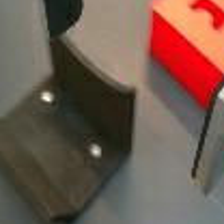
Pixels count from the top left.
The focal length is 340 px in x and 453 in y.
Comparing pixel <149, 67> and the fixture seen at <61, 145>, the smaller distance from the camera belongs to the fixture seen at <61, 145>.
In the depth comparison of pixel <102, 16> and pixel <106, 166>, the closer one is pixel <106, 166>.
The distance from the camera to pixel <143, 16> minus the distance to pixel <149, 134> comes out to 3.6 inches.
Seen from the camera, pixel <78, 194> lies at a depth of 12.4 inches.
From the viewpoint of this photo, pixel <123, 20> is 17.5 inches away.
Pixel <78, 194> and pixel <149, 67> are 6.0 inches apart.
